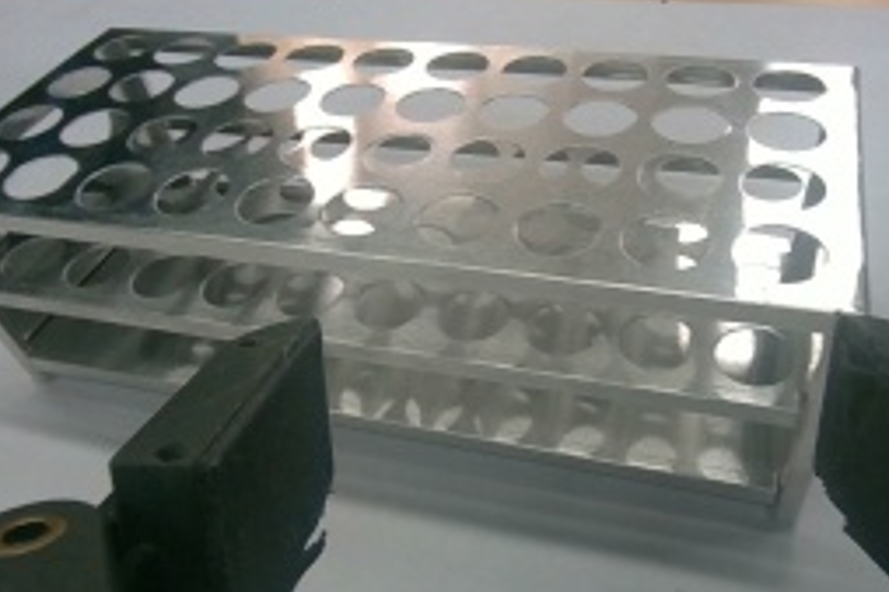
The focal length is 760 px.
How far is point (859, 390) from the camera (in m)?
0.092
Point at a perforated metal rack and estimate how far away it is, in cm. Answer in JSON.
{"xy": [554, 225], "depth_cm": 16.9}
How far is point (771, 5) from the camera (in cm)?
39.7
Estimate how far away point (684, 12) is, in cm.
39.7
